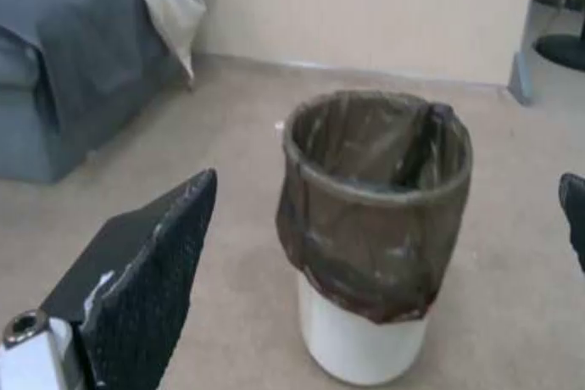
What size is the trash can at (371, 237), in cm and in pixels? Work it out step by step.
True size ≈ 22.7 cm
Endpoints: (278, 230), (454, 245)
Size in pixels = √((454 − 278)² + (245 − 230)²) = 177 px
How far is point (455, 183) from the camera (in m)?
0.46
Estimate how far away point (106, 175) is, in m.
0.88
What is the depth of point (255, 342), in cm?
59.8
